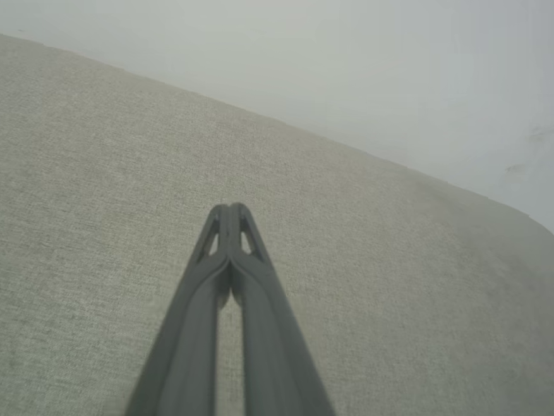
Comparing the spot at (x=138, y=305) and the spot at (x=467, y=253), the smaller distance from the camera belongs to the spot at (x=138, y=305).
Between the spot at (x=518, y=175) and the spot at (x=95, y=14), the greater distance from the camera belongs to the spot at (x=518, y=175).
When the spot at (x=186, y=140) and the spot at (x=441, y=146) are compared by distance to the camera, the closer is the spot at (x=186, y=140).
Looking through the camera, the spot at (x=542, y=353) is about 32.9 cm away.
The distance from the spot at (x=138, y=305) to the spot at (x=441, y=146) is 76.8 cm.
